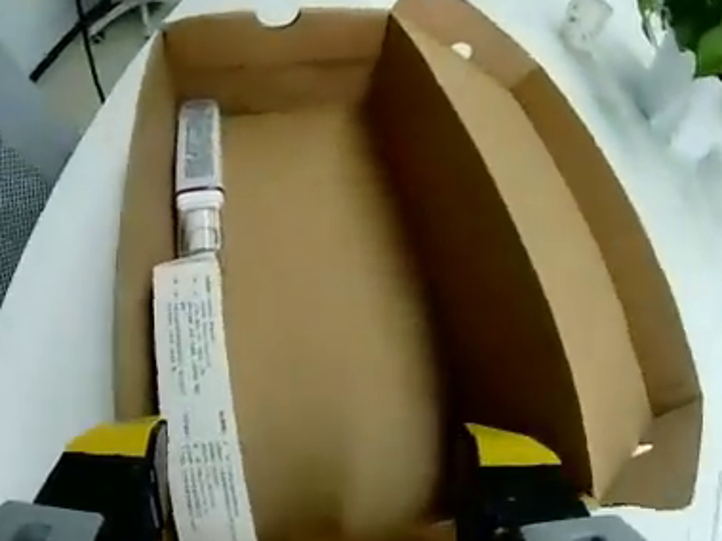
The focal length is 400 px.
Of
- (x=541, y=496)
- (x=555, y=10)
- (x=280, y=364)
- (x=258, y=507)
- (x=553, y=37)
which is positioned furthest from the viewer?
(x=555, y=10)

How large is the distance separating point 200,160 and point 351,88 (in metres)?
0.126

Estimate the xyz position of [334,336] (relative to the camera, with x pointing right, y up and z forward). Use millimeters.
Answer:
(-14, -35, 214)

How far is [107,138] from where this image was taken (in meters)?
0.250

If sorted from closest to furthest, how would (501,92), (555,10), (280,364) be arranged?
(280,364) → (501,92) → (555,10)

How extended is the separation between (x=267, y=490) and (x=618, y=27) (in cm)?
94.9

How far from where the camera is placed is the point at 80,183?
0.228 metres

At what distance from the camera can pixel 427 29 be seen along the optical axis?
24.6 cm

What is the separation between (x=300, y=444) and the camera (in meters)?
0.185

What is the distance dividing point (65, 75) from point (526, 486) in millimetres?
2024

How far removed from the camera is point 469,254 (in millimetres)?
195

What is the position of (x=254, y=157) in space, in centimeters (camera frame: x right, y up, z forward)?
(-7.1, 7.6, 25.7)

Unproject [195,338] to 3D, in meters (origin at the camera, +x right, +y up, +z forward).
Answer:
(-0.060, -0.026, 0.139)

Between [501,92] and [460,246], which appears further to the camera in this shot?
[501,92]

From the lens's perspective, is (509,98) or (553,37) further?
(553,37)

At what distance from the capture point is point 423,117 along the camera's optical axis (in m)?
0.218

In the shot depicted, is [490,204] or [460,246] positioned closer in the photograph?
[490,204]

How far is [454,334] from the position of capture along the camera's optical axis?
214 mm

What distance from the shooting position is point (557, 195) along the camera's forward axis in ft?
0.799

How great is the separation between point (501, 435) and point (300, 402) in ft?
0.392

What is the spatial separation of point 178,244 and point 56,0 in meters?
2.016

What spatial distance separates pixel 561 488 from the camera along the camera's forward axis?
0.074m

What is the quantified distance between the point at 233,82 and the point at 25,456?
0.894 ft
